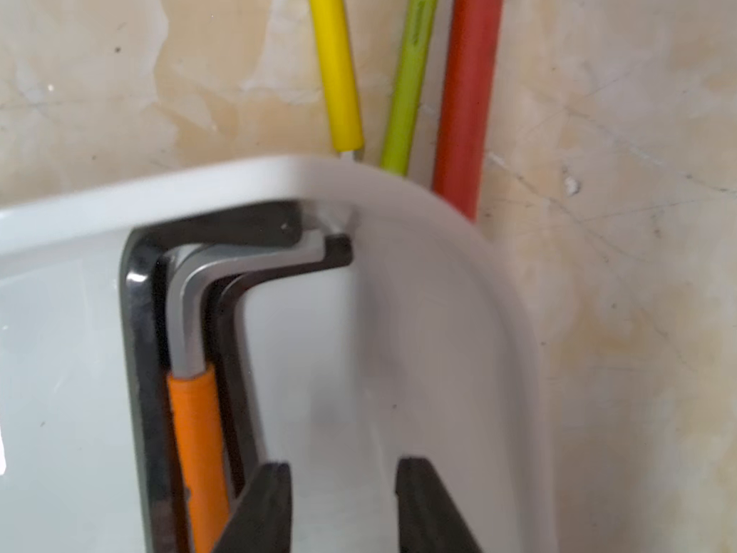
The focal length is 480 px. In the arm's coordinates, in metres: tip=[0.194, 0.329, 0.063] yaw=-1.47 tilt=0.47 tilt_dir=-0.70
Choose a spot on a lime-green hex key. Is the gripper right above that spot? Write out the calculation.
Lime-green hex key: pixel (393, 151)
Going straight down, the gripper lands at: (280, 385)
Gap right in the image: about 0.034 m
Gap up in the image: about 0.065 m
Image right, in the arm's axes = (cos(yaw), sin(yaw)) = (cos(-1.47), sin(-1.47)) = (0.101, -0.995)
Image up, in the arm's axes = (-sin(yaw), cos(yaw)) = (0.995, 0.101)
Move = gap right * image right + gap up * image up = 0.034 * (0.101, -0.995) + 0.065 * (0.995, 0.101) = (0.068, -0.027) m
Target = tip + move = (0.194, 0.329) + (0.068, -0.027) = (0.262, 0.302) m
Length of the move = sqrt(0.068^2 + (-0.027)^2) = 0.073 m
Lined up (within 0.02 m)? 0.073 >= 0.02, so no
